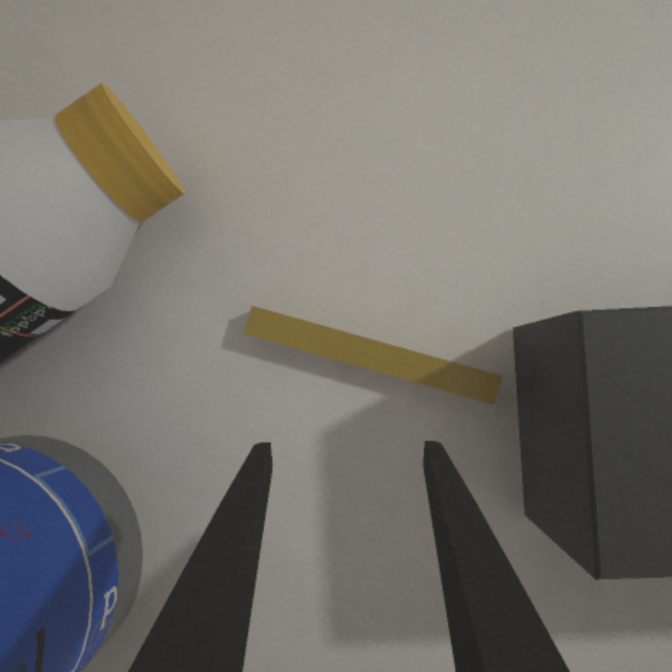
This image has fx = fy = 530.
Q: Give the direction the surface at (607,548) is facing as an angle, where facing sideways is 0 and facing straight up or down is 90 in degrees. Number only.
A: 89
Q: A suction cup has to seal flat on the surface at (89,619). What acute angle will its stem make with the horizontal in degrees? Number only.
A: 0
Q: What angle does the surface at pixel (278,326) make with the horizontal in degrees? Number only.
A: 0
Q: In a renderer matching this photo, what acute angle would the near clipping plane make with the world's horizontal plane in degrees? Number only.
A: 4
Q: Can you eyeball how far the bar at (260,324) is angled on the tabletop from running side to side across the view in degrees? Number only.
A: 16
